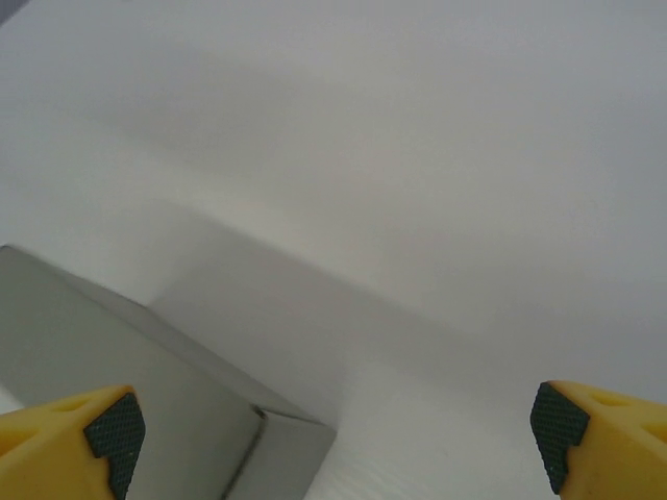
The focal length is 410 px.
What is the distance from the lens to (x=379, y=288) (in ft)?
0.785

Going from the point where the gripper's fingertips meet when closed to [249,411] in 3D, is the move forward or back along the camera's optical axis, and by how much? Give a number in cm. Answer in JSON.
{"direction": "forward", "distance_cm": 3.3}

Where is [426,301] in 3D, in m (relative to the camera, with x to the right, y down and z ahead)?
(0.051, 0.030, 0.230)

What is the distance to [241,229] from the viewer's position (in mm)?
277

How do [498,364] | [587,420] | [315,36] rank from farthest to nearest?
[315,36] → [498,364] → [587,420]

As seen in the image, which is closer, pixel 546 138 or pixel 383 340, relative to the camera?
pixel 383 340

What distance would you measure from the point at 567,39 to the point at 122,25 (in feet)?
1.391

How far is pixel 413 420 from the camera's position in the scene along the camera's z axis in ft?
0.672

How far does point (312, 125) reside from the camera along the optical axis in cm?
30.6

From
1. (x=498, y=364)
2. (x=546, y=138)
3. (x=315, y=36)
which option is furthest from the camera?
(x=315, y=36)

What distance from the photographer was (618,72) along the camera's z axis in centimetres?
27.1

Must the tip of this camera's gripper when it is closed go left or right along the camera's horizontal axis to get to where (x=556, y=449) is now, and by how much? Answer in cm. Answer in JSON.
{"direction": "right", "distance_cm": 4.6}

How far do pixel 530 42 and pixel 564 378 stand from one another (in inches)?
9.49

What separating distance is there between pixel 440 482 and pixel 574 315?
0.109 meters

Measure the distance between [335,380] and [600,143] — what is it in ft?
0.713

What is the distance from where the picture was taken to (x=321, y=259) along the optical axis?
0.255 m

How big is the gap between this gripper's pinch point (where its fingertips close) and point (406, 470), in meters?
0.129

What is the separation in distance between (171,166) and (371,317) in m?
0.201

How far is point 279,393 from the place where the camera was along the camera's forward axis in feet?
0.731

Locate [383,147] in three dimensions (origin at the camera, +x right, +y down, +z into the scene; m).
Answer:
(0.033, -0.071, 0.283)

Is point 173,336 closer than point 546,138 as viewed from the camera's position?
Yes

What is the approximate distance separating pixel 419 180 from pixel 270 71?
0.171 m

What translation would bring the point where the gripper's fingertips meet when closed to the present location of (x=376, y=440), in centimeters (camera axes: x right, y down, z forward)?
(2.0, 6.0, 11.0)

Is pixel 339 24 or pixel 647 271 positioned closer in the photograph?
pixel 647 271

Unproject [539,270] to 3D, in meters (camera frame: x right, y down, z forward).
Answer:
(0.113, 0.012, 0.225)

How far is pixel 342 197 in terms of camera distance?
0.892 ft

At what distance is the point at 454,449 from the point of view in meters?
0.196
